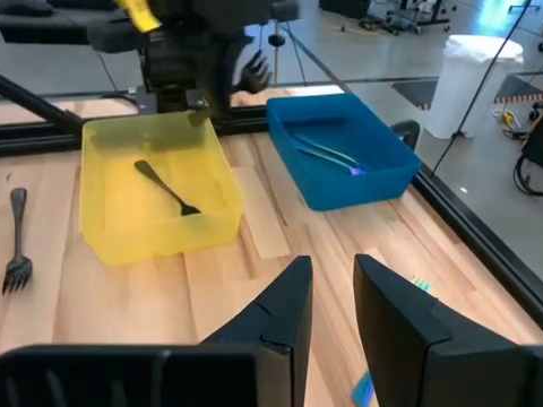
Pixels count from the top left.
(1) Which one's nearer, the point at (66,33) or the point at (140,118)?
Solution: The point at (140,118).
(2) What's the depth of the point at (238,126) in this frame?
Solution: 70.1cm.
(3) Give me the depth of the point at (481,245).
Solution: 49.2cm.
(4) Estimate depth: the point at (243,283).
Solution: 44.8cm.
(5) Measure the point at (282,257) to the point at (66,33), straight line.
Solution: 85.7cm.
